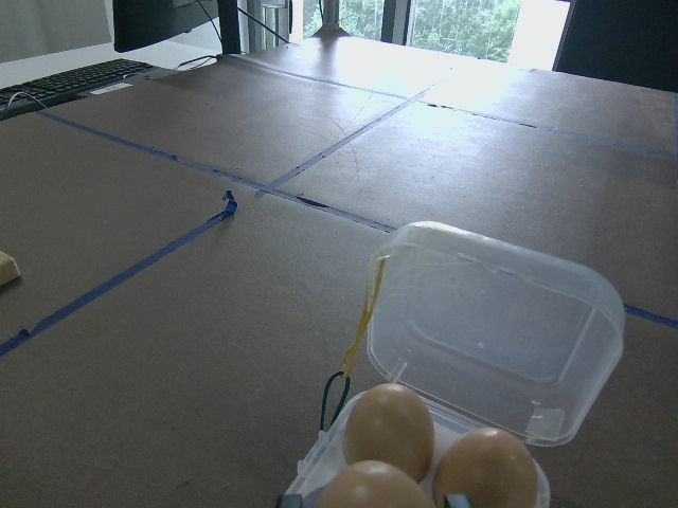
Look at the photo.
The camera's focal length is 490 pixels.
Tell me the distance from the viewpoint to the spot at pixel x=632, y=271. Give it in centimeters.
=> 42.9
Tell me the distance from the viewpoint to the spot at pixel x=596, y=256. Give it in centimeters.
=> 44.8
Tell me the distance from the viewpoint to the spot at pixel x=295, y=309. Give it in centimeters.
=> 36.5
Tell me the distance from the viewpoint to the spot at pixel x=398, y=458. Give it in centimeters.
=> 20.7
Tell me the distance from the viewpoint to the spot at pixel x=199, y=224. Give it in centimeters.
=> 46.0
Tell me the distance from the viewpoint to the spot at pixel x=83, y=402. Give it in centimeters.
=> 28.6
